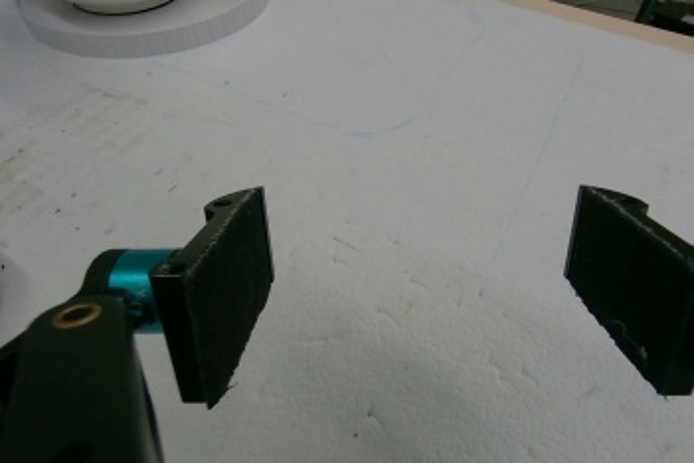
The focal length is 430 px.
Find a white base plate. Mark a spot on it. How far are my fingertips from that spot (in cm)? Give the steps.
Where the fingertips would meet: at (418, 262), depth ≈ 11.2 cm
White base plate: at (165, 30), depth ≈ 26.8 cm
Ahead = object depth - fingertip depth = 26.8 - 11.2 = 15.6 cm
Right of the fingertips ≈ -14.7 cm
Down from the fingertips ≈ -13.6 cm
Distance = sqrt(ahead^2 + right^2 + down^2) = sqrt(15.6^2 + (-14.7)^2 + (-13.6)^2) = 25.4 cm
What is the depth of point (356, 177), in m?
0.209
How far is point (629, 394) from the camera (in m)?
0.146
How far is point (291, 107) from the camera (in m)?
0.242
